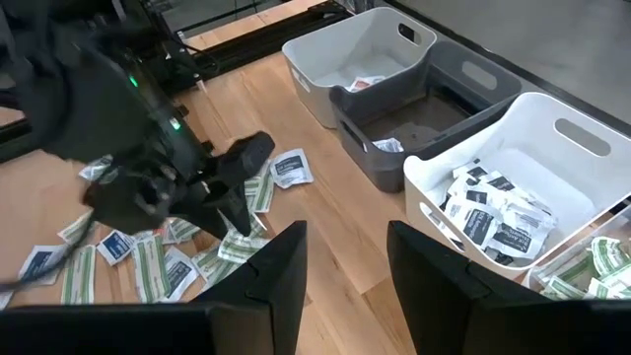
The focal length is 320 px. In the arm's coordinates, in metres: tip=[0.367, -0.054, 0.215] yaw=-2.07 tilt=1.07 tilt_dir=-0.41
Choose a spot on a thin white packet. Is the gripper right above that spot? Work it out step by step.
Thin white packet: pixel (290, 166)
Spot straight below the gripper: below the image
Gap right in the image ≈ -0.087 m
Gap up in the image ≈ 0.228 m
Image right, in the arm's axes = (cos(yaw), sin(yaw)) = (cos(-2.07), sin(-2.07)) = (-0.479, -0.878)
Image up, in the arm's axes = (-sin(yaw), cos(yaw)) = (0.878, -0.479)
Move = gap right × image right + gap up × image up = -0.087 × (-0.479, -0.878) + 0.228 × (0.878, -0.479) = (0.242, -0.033) m
Target = tip + move = (0.367, -0.054) + (0.242, -0.033) = (0.609, -0.087) m
Length of the move = √(0.242² + (-0.033)²) = 0.244 m
Lined up (within 0.02 m)? 0.244 ≥ 0.02, so no
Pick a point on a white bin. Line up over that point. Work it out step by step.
White bin: pixel (568, 166)
Spot straight below the gripper: below the image
Gap right in the image ≈ 0.233 m
Gap up in the image ≈ 0.181 m
Image right, in the arm's axes = (cos(yaw), sin(yaw)) = (cos(-2.07), sin(-2.07)) = (-0.479, -0.878)
Image up, in the arm's axes = (-sin(yaw), cos(yaw)) = (0.878, -0.479)
Move = gap right × image right + gap up × image up = 0.233 × (-0.479, -0.878) + 0.181 × (0.878, -0.479) = (0.047, -0.291) m
Target = tip + move = (0.367, -0.054) + (0.047, -0.291) = (0.414, -0.345) m
Length of the move = √(0.047² + (-0.291)²) = 0.295 m
Lined up already (within 0.02 m)? 0.295 ≥ 0.02, so no
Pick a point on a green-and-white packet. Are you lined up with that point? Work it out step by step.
Green-and-white packet: pixel (77, 291)
Spot straight below the gripper: below the image
Gap right in the image ≈ -0.319 m
Gap up in the image ≈ 0.072 m
Image right, in the arm's axes = (cos(yaw), sin(yaw)) = (cos(-2.07), sin(-2.07)) = (-0.479, -0.878)
Image up, in the arm's axes = (-sin(yaw), cos(yaw)) = (0.878, -0.479)
Move = gap right × image right + gap up × image up = -0.319 × (-0.479, -0.878) + 0.072 × (0.878, -0.479) = (0.216, 0.246) m
Target = tip + move = (0.367, -0.054) + (0.216, 0.246) = (0.583, 0.192) m
Length of the move = √(0.216² + 0.246²) = 0.327 m
Lined up (within 0.02 m)? 0.327 ≥ 0.02, so no
